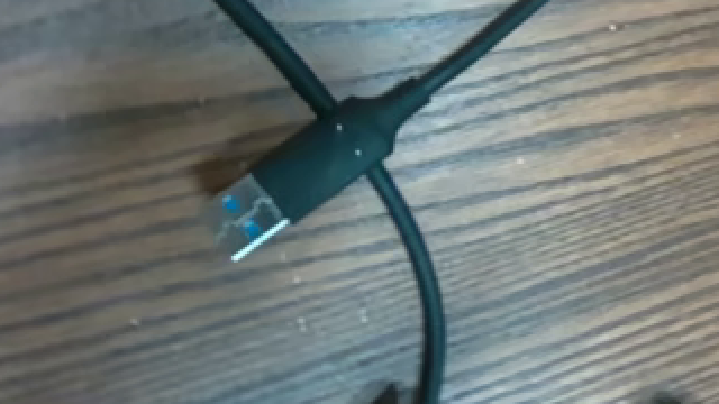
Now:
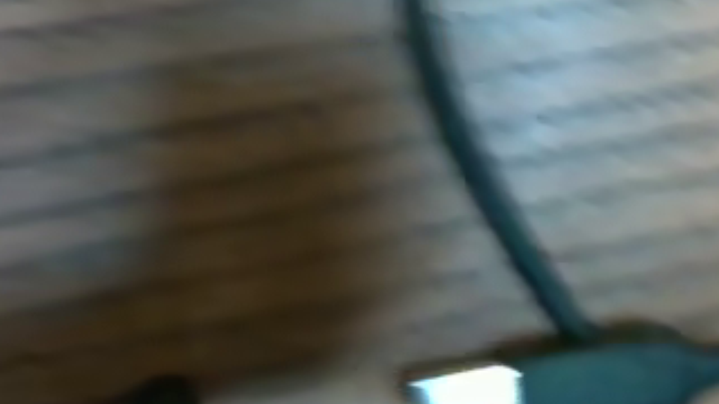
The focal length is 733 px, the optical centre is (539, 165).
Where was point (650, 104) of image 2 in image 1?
out of view
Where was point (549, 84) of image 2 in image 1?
out of view
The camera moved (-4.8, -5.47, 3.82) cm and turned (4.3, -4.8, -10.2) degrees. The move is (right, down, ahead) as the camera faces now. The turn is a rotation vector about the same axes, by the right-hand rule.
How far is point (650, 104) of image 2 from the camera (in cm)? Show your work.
In image 1: out of view, so can't triangulate
Estimated depth ≈ 11.0 cm
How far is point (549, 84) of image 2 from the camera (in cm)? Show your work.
In image 1: out of view, so can't triangulate
Estimated depth ≈ 10.6 cm
